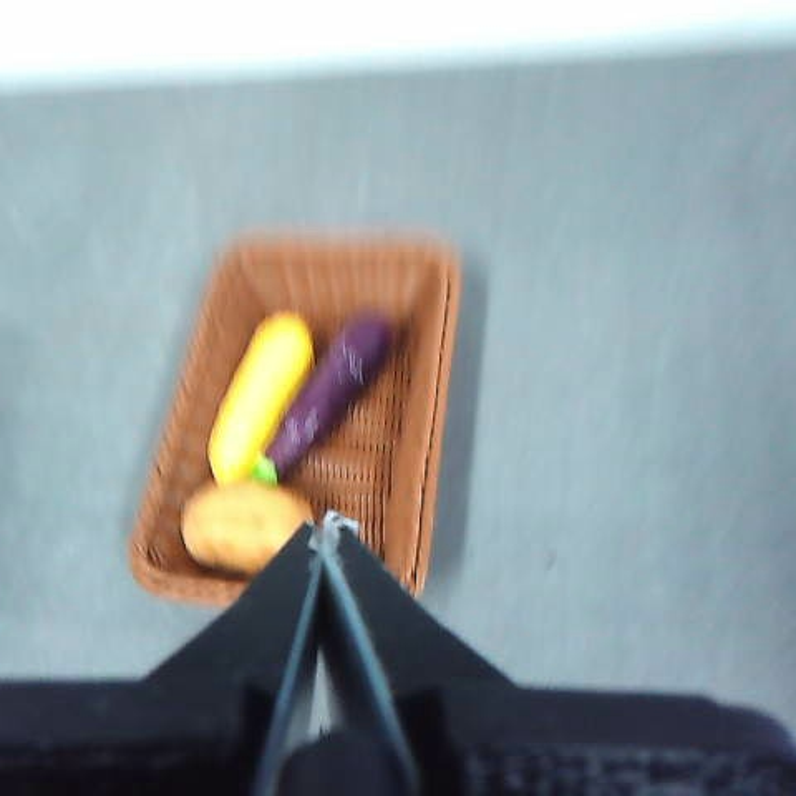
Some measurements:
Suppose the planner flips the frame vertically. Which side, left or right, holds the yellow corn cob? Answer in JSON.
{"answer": "left"}
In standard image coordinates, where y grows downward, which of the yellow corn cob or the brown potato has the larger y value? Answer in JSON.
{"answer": "the brown potato"}
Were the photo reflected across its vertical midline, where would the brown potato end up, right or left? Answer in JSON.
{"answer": "right"}
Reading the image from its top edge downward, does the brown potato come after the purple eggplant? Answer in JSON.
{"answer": "yes"}
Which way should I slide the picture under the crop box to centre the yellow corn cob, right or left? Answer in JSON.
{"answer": "right"}
